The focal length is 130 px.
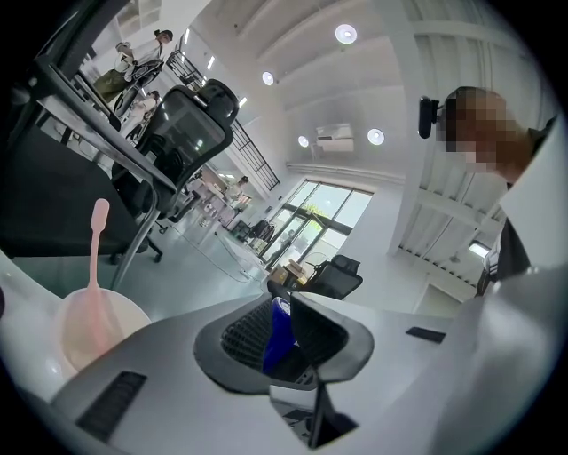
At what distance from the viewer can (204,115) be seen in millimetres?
488

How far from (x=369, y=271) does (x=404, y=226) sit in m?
1.44

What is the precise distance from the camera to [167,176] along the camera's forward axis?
0.57 metres

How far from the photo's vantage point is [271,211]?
5914mm

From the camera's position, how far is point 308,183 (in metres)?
6.26

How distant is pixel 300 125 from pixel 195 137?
6.36 metres

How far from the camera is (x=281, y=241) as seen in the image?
5.10 m

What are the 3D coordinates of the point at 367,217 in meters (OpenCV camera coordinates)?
(2.557, -0.308, 3.491)

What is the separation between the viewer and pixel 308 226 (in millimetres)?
4845

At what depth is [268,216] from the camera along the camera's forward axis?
19.098 feet

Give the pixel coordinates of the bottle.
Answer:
(279, 343)

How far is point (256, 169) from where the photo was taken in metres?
5.75

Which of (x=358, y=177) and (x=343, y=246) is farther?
(x=358, y=177)

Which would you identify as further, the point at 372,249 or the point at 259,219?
the point at 259,219

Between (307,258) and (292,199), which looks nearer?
(307,258)

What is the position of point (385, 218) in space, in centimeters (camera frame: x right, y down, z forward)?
(295.9, -27.2, 318.6)

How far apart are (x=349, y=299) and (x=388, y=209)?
2760 millimetres

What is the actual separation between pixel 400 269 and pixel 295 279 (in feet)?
9.19
